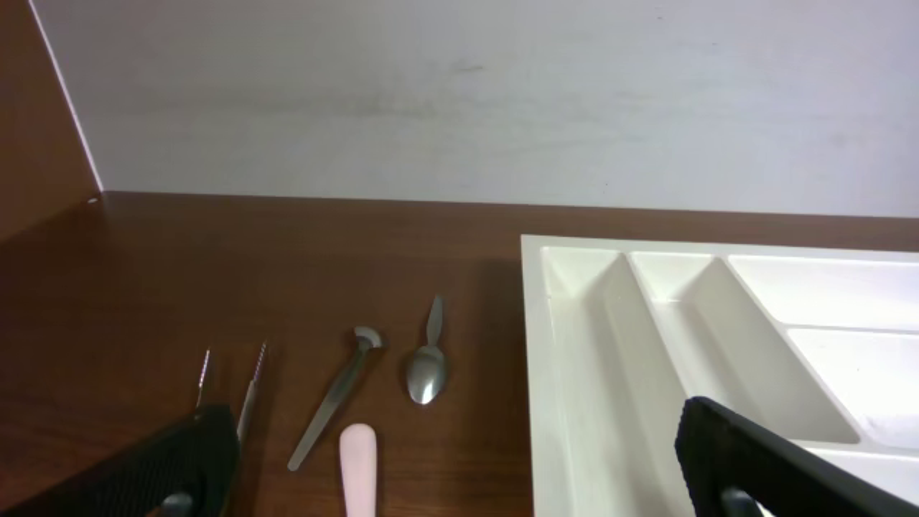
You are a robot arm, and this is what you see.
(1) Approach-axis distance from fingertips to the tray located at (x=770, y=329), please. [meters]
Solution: 0.200 meters
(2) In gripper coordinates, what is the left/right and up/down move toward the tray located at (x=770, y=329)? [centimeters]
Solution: Right: 21.7 centimeters, down: 11.5 centimeters
